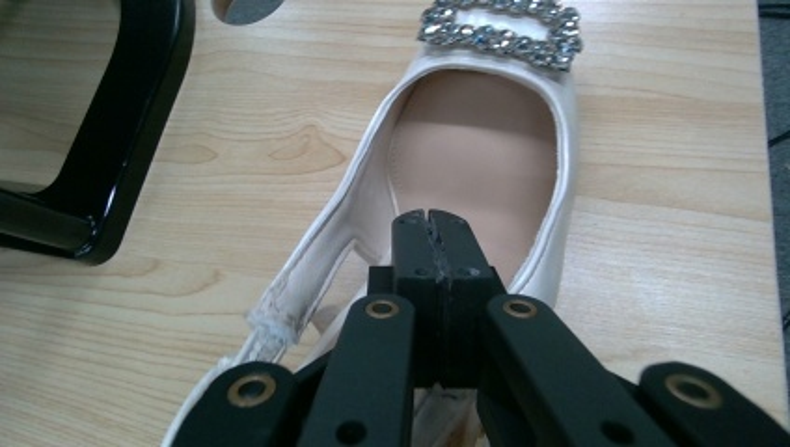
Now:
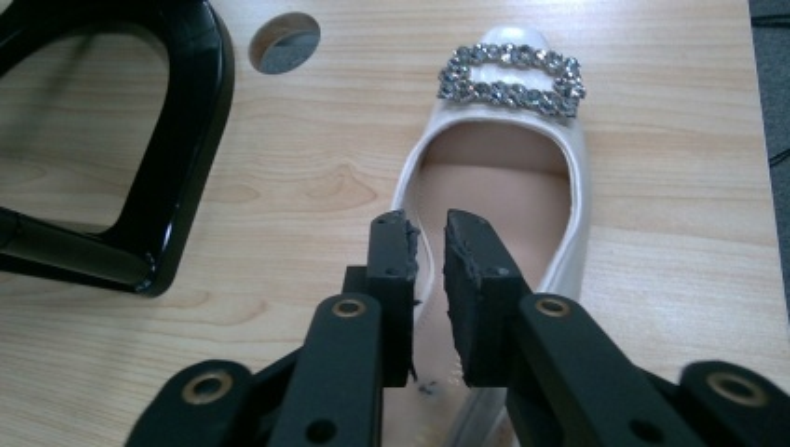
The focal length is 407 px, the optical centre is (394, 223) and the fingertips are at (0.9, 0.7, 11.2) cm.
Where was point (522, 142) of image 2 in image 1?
[508, 97]
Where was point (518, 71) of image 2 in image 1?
[510, 18]
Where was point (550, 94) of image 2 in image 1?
[543, 43]
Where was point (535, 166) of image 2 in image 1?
[520, 126]
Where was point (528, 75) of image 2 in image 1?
[520, 23]
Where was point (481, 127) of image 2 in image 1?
[464, 77]
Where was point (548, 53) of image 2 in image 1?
[544, 0]
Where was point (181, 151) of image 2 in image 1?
[130, 105]
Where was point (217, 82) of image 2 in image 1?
[173, 30]
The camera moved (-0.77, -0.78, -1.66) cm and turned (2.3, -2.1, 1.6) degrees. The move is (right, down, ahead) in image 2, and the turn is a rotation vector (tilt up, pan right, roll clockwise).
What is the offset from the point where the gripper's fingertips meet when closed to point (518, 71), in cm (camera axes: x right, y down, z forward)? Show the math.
In image 1: (510, 18)
Lens distortion: small
With the camera's turn undone = (510, 18) rotated by (-2.3, 2.1, -1.6) degrees = (518, 33)
Parallax in y = 33 - 71 = -38 px
Pixels from centre = 33 - 223 = -190 px
Depth = (focal length × move down - pixels from centre × move ahead) / parallax = (407 × (-0.78) - (-190) × (-1.66)) / (-38) = (-317.46 - 315.4) / (-38) = -632.86 / (-38) = 16.7 cm
Right of the camera = (x - centre x) × depth / focal length = (518 - 394) × 16.7 / 407 = 5.1 cm
Down from the camera = (y - centre y) × depth / focal length = (71 - 223) × 16.7 / 407 = -6.2 cm
Offset = (right, down, depth) - fingertips = (5.1, -6.2, 16.7) - (0.9, 0.7, 11.2) = (4.2, -6.9, 5.5) cm
Between the fingers? no
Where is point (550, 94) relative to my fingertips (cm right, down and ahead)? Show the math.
In image 1: (543, 43)
Lens distortion: small
With the camera's turn undone = (543, 43) rotated by (-2.3, 2.1, -1.6) degrees = (553, 56)
Parallax in y = 56 - 94 = -38 px
Pixels from centre = 56 - 223 = -167 px
Depth = (focal length × move down - pixels from centre × move ahead) / parallax = (407 × (-0.78) - (-167) × (-1.66)) / (-38) = (-317.46 - 277.22) / (-38) = -594.68 / (-38) = 15.6 cm
Right of the camera = (x - centre x) × depth / focal length = (550 - 394) × 15.6 / 407 = 6.0 cm
Down from the camera = (y - centre y) × depth / focal length = (94 - 223) × 15.6 / 407 = -4.9 cm
Offset = (right, down, depth) - fingertips = (6.0, -4.9, 15.6) - (0.9, 0.7, 11.2) = (5.1, -5.6, 4.4) cm
Between the fingers? no
